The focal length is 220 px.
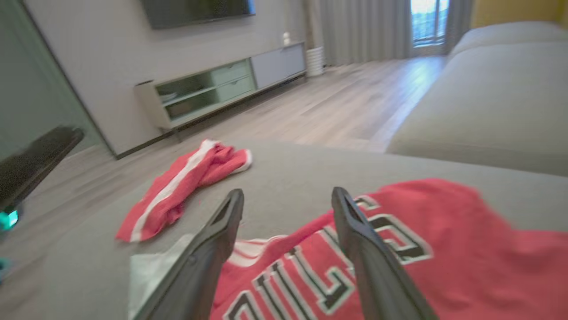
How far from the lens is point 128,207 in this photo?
412 millimetres

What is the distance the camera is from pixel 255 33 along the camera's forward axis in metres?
2.606

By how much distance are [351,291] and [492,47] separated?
1.330 metres

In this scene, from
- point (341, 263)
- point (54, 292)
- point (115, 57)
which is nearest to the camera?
point (341, 263)

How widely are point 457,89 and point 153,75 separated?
221.1cm

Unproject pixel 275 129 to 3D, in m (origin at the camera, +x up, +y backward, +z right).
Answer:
(0.372, -1.681, -0.067)

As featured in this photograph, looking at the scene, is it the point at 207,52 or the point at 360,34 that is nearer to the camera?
the point at 207,52

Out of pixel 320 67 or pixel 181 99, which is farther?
pixel 320 67

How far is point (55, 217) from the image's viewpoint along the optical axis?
4.261ft

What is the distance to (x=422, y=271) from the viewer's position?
0.151 m

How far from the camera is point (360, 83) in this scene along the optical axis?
7.531ft

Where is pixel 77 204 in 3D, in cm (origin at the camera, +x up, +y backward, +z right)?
(-16.9, -136.5, -132.7)

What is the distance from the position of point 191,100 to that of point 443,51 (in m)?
3.115

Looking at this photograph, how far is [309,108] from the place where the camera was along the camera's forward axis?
1945 mm

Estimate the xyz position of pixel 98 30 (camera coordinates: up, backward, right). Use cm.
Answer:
(110.9, -157.2, -140.1)

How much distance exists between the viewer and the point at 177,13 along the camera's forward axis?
1.866 meters

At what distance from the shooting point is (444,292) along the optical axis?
0.144m

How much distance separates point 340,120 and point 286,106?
30.35 inches

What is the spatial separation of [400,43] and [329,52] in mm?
1092

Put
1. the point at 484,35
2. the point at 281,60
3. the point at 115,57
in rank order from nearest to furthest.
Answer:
the point at 484,35 → the point at 115,57 → the point at 281,60

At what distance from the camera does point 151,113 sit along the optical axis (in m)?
1.898

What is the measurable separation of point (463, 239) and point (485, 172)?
19.7cm

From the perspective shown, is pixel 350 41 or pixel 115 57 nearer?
pixel 115 57
